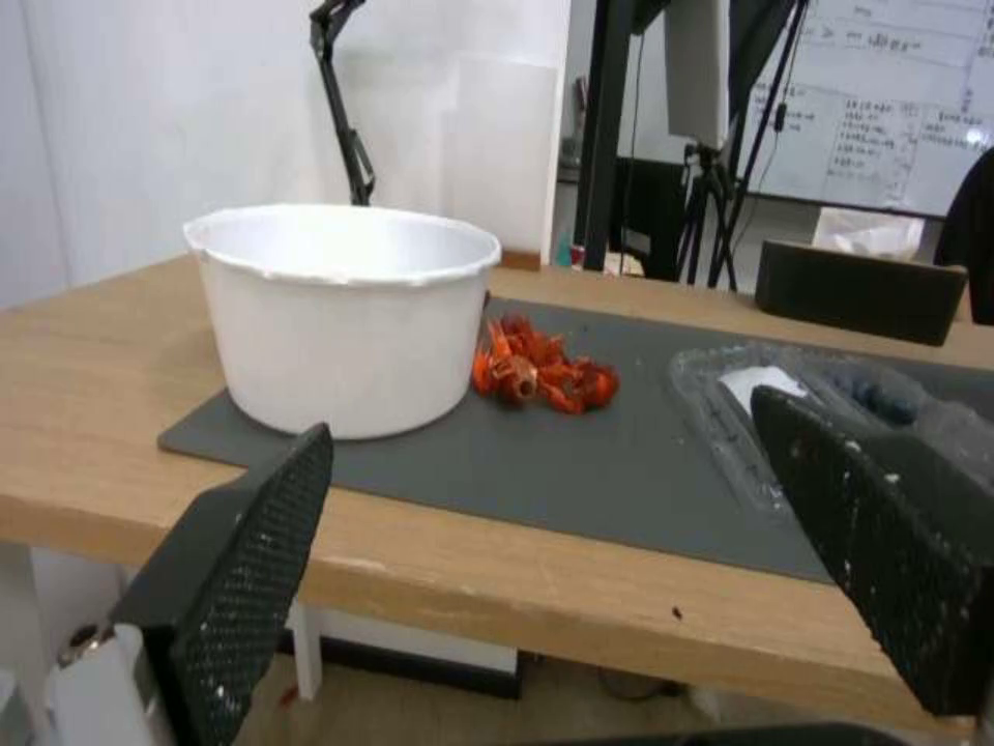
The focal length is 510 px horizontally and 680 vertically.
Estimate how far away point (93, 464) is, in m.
0.294
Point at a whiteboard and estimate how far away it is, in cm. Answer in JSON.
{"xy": [888, 127], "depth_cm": 208.5}
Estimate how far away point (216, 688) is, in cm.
7.1
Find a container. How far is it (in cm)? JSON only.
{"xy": [347, 309], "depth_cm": 29.1}
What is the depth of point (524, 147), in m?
0.751
